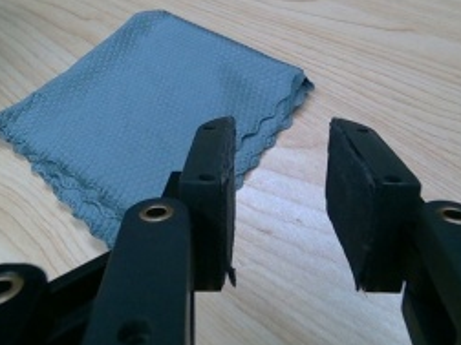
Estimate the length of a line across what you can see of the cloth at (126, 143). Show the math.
Real size ≈ 12.6 cm
Opposite edges: (56, 194), (255, 52)
Size in pixels = √((255 - 56)² + (194 - 52)²) = 244 px
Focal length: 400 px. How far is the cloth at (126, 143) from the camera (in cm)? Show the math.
Distance from the camera = focal length × real size / size in pixels = 400 × 12.6 / 244 = 20.7 cm
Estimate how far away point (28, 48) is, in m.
0.256
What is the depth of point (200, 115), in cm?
20.5
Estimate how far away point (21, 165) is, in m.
0.198
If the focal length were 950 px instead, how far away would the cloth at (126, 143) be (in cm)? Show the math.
Distance from the camera = focal length × real size / size in pixels = 950 × 12.6 / 244 = 49.1 cm
